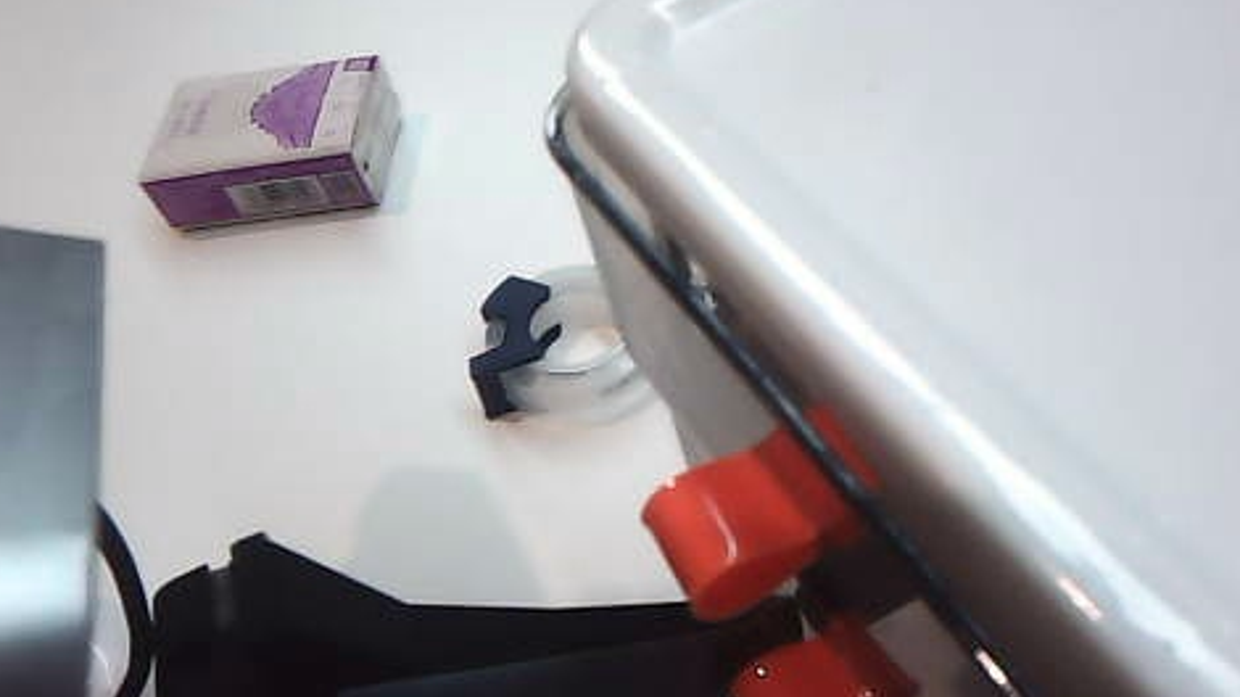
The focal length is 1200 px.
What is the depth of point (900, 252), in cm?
12.3
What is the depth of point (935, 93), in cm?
13.8
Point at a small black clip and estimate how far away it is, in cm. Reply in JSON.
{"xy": [518, 297], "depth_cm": 33.6}
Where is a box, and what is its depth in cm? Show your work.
Position in the image: (283, 138)
Edge pixels: (146, 161), (399, 126)
Span in the image = sqrt((399 - 146)^2 + (161 - 126)^2) = 255 px
True span ≈ 8.3 cm
Distance from the camera = focal length * true span / span in the image = 1200 * 8.3 / 255 = 39.1 cm
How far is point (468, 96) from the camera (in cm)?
43.7
